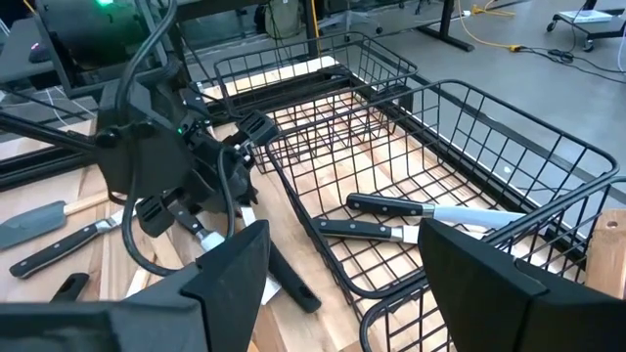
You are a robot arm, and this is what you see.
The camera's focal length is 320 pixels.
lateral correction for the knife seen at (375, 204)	right
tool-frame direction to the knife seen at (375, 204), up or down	down
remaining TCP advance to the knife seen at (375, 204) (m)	0.274
